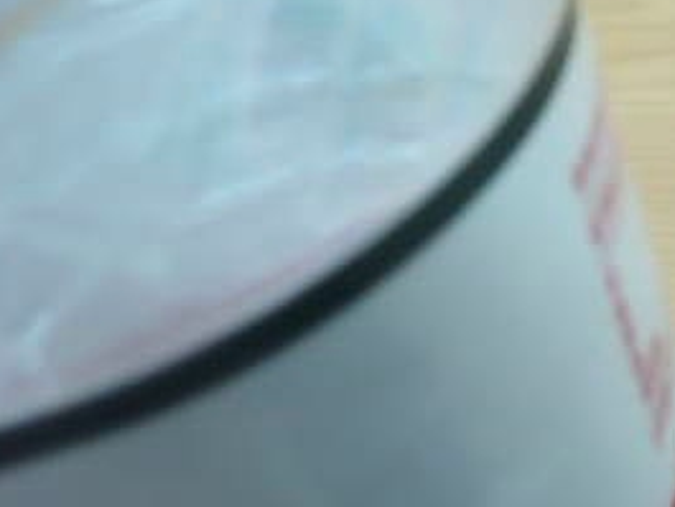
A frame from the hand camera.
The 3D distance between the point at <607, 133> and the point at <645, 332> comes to 6.2 cm.
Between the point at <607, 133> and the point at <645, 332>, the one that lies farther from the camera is the point at <607, 133>.
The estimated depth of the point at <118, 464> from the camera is 5.9 cm.
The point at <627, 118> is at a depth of 27.6 cm.
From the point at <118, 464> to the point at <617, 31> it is 27.3 cm.
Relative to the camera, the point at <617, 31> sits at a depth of 30.8 cm.
